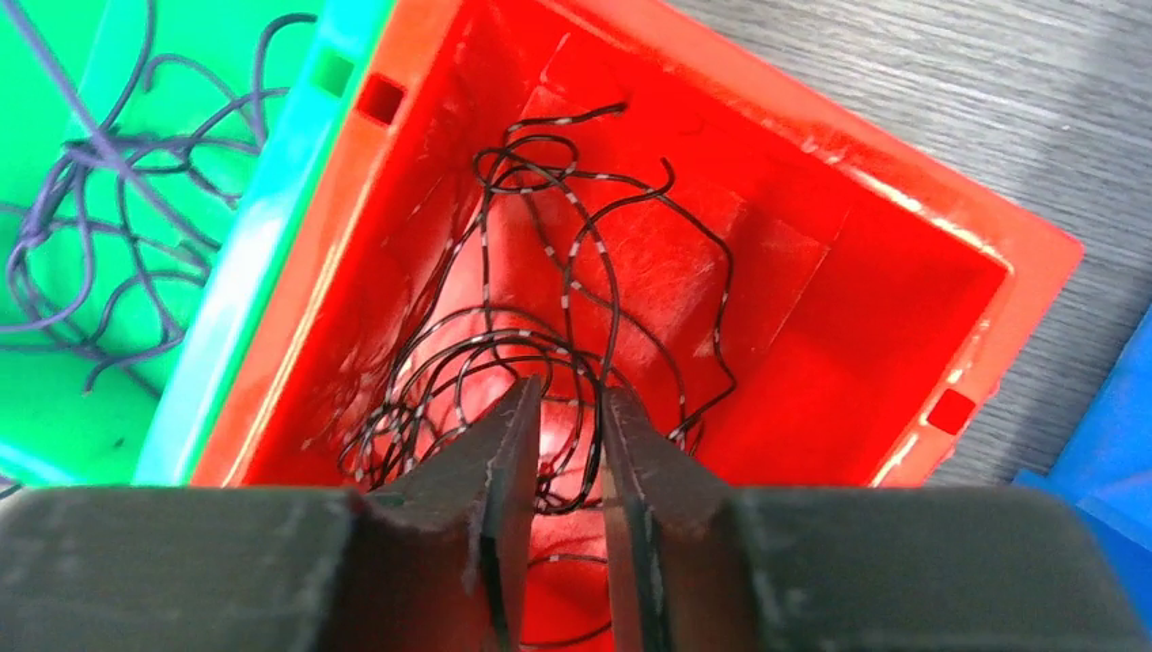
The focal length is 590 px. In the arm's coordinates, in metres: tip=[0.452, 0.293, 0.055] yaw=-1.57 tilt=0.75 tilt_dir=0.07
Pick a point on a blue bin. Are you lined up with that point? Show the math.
Blue bin: pixel (1102, 472)
Going straight down, the gripper lands at: (575, 371)
Error right in the image ≈ 0.148 m
Error up in the image ≈ -0.022 m
Image right, in the arm's axes = (cos(yaw), sin(yaw)) = (cos(-1.57), sin(-1.57)) = (0.001, -1.000)
Image up, in the arm's axes = (-sin(yaw), cos(yaw)) = (1.000, 0.001)
Move = error right * image right + error up * image up = 0.148 * (0.001, -1.000) + (-0.022) * (1.000, 0.001) = (-0.022, -0.148) m
Goal = tip + move = (0.452, 0.293) + (-0.022, -0.148) = (0.430, 0.145) m
Length of the move = sqrt((-0.022)^2 + (-0.148)^2) = 0.150 m
Lined up (within 0.02 m)? 0.150 >= 0.02, so no
